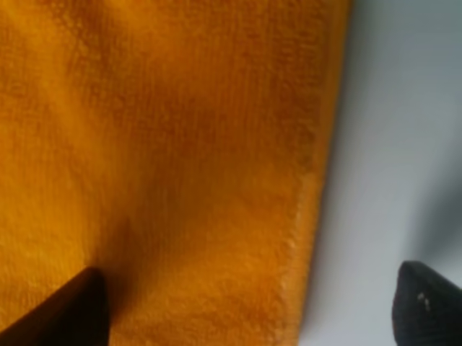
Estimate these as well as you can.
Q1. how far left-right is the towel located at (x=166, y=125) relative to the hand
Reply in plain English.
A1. It comes to 1.9 cm to the left.

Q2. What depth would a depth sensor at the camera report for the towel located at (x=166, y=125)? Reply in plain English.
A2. That's 10.2 cm.

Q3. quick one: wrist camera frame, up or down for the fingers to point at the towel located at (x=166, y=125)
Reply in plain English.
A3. Move the hand up.

